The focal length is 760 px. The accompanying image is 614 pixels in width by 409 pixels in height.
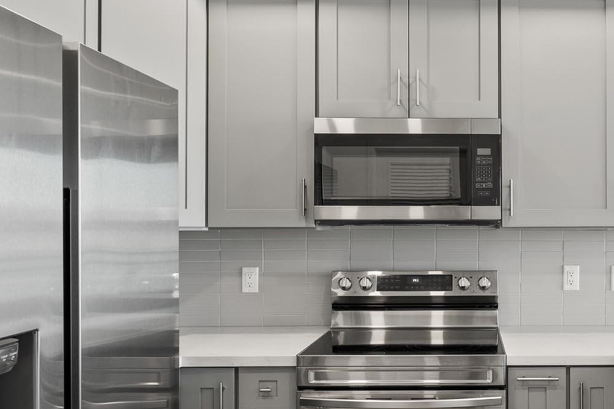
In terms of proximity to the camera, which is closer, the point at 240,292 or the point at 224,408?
the point at 224,408

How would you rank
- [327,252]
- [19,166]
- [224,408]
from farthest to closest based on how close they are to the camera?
[327,252] → [224,408] → [19,166]

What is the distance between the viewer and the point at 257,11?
3.09 meters

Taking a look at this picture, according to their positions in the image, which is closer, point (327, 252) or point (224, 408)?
point (224, 408)

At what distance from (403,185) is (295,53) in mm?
676

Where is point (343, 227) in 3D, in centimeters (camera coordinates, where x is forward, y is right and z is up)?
(313, 16, -9)

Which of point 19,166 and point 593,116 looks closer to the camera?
point 19,166

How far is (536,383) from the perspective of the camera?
259cm

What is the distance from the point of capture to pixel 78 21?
9.06 ft

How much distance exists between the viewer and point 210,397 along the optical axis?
2831 mm

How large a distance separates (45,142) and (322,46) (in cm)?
164

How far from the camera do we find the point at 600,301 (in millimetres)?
3087

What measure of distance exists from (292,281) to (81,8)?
132cm

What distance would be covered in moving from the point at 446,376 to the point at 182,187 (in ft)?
3.96

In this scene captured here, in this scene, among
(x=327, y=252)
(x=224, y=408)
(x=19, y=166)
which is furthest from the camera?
(x=327, y=252)

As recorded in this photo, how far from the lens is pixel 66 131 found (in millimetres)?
1696

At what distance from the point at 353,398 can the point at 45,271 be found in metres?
1.35

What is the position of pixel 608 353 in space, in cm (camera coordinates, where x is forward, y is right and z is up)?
(254, 107, -53)

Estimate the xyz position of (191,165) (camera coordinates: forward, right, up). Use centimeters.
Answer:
(304, -41, 14)

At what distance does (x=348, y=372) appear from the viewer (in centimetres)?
265

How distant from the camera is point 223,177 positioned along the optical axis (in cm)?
309

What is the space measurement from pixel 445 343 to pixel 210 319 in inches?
41.9

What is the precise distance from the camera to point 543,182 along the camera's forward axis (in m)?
2.88
